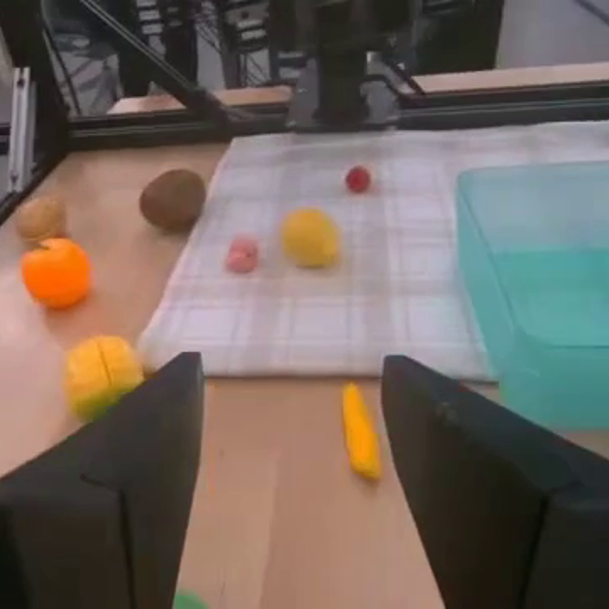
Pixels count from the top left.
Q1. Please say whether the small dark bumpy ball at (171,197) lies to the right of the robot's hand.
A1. Nope

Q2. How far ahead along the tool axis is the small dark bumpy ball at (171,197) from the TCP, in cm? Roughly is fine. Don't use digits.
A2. Forty centimetres

